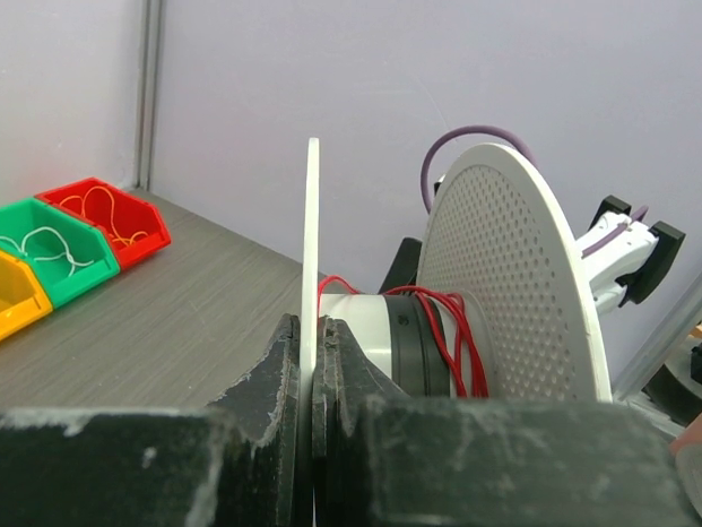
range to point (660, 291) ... 0.771 m
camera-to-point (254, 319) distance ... 0.766 m
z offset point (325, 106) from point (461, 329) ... 0.665 m
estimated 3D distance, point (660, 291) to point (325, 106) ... 0.610 m
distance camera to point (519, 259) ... 0.145 m
